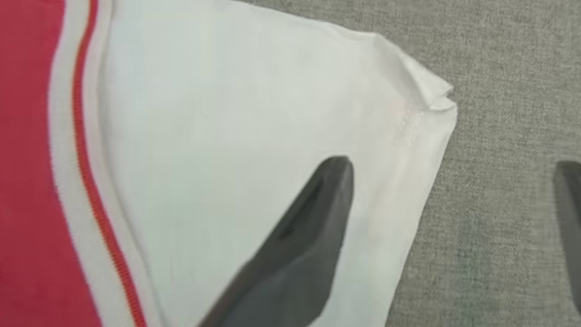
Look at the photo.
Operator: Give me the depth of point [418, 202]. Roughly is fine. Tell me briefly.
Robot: About 6 inches from the camera.
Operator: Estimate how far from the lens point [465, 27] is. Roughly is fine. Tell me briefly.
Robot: Approximately 6 inches.
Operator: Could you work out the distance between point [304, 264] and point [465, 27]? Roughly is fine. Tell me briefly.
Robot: Approximately 4 inches.
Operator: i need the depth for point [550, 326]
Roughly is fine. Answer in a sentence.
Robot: That's 6 inches.
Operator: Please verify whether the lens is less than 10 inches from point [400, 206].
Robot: Yes.
